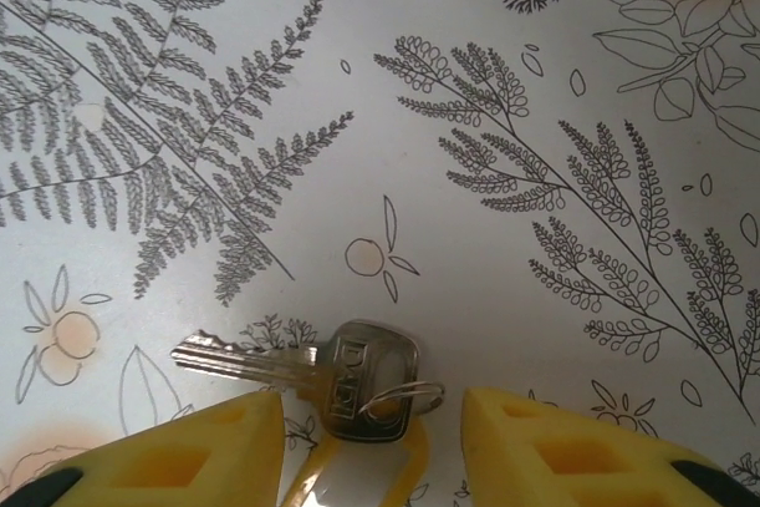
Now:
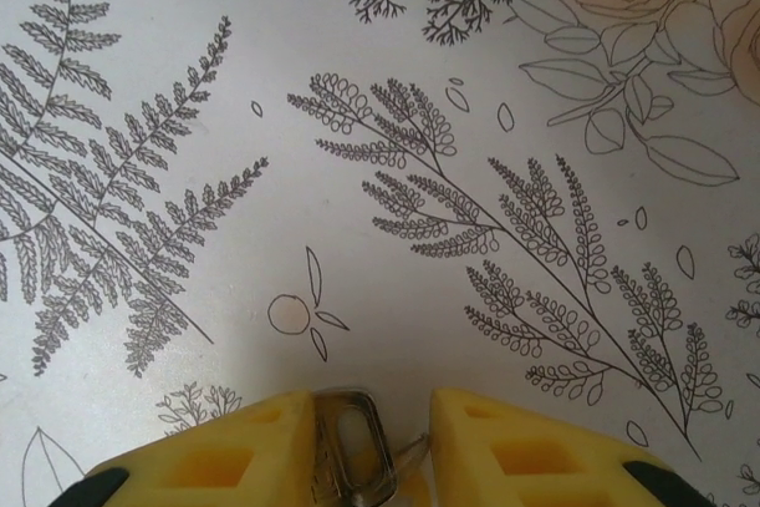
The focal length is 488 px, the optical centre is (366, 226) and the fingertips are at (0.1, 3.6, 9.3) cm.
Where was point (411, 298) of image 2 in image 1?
[478, 248]
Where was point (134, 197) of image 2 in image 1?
[231, 142]
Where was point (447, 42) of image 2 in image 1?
[525, 11]
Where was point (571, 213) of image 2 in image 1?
[636, 176]
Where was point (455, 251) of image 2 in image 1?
[523, 206]
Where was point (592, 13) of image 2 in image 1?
out of view
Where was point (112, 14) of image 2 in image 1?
out of view
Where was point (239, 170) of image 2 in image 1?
[326, 121]
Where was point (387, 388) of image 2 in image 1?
[449, 331]
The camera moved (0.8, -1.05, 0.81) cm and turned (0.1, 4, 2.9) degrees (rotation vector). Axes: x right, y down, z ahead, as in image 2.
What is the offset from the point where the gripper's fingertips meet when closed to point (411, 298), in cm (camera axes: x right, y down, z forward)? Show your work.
Same point in image 1: (478, 248)
Lens distortion: small
Corrected for the turn = (478, 248) rotated by (-0.1, -4, -2.9) degrees = (444, 244)
Disparity in y = 244 - 298 = -54 px
Pixels from centre = 244 - 226 = 18 px
Depth = (focal length × move down - pixels from centre × move ahead) / disparity = (488 × (-1.05) - 18 × 0.81) / (-54) = (-512.4 - 14.58) / (-54) = -526.98 / (-54) = 9.8 cm
Right of the camera = (x - centre x) × depth / focal length = (411 - 366) × 9.8 / 488 = 0.9 cm
Down from the camera = (y - centre y) × depth / focal length = (298 - 226) × 9.8 / 488 = 1.4 cm
Offset = (right, down, depth) - fingertips = (0.9, 1.4, 9.8) - (0.1, 3.6, 9.3) = (0.8, -2.2, 0.5) cm
Would closing now pinch that exact spot? maybe
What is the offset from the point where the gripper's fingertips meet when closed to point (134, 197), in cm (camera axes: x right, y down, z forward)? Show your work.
Same point in image 1: (231, 142)
Lens distortion: small
Corrected for the turn = (231, 142) rotated by (-0.1, -4, -2.9) degrees = (189, 149)
Disparity in x = 189 - 134 = 55 px
Pixels from centre = 189 - 366 = -177 px
Depth = (focal length × move right - pixels from centre × move ahead) / disparity = (488 × 0.8 - (-177) × 0.81) / 55 = (390.4 - (-143.37)) / 55 = 533.77 / 55 = 9.7 cm
Right of the camera = (x - centre x) × depth / focal length = (134 - 366) × 9.7 / 488 = -4.6 cm
Down from the camera = (y - centre y) × depth / focal length = (197 - 226) × 9.7 / 488 = -0.6 cm
Offset = (right, down, depth) - fingertips = (-4.6, -0.6, 9.7) - (0.1, 3.6, 9.3) = (-4.7, -4.2, 0.4) cm
Would closing now pinch that exact spot? no
